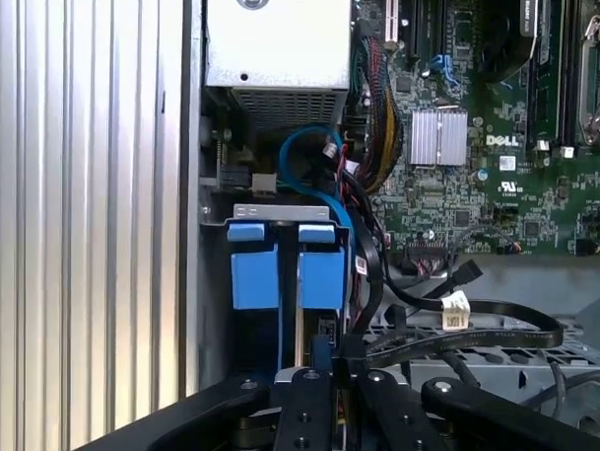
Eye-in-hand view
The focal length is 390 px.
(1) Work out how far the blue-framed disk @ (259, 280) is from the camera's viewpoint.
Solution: roughly 18.1 cm
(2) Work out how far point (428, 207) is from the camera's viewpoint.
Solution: roughly 31.3 cm
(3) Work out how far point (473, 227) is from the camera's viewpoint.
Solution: roughly 31.0 cm
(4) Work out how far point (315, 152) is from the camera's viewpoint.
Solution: roughly 25.4 cm
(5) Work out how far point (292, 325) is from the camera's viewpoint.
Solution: roughly 19.9 cm
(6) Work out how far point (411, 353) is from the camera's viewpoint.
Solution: roughly 18.3 cm
